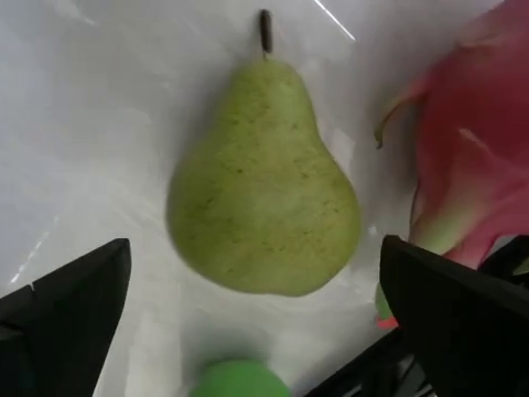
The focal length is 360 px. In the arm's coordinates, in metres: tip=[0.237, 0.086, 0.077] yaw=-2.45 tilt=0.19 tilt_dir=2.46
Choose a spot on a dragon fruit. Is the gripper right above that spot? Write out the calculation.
Dragon fruit: pixel (498, 94)
Spot straight below the gripper: (256, 224)
Offset right in the image ~ 0.086 m
Offset up in the image ~ 0.039 m
Image right, in the arm's axes = (cos(yaw), sin(yaw)) = (cos(-2.45), sin(-2.45)) = (-0.770, -0.638)
Image up, in the arm's axes = (-sin(yaw), cos(yaw)) = (0.638, -0.770)
Move = offset right * image right + offset up * image up = 0.086 * (-0.770, -0.638) + 0.039 * (0.638, -0.770) = (-0.041, -0.085) m
New position = tip + move = (0.237, 0.086) + (-0.041, -0.085) = (0.196, 0.001) m
Length of the move = sqrt((-0.041)**2 + (-0.085)**2) = 0.094 m
Lined up (within 0.02 m)? 0.094 >= 0.02, so no
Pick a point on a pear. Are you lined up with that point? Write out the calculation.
Pear: pixel (263, 210)
Spot straight below the gripper: (256, 224)
Offset right in the image ~ 0.003 m
Offset up in the image ~ 0.004 m
Image right, in the arm's axes = (cos(yaw), sin(yaw)) = (cos(-2.45), sin(-2.45)) = (-0.770, -0.638)
Image up, in the arm's axes = (-sin(yaw), cos(yaw)) = (0.638, -0.770)
Move = offset right * image right + offset up * image up = 0.003 * (-0.770, -0.638) + 0.004 * (0.638, -0.770) = (0.000, -0.005) m
New position = tip + move = (0.237, 0.086) + (0.000, -0.005) = (0.237, 0.081) m
Length of the move = sqrt(0.000**2 + (-0.005)**2) = 0.005 m
Lined up (within 0.02 m)? 0.005 < 0.02, so yes
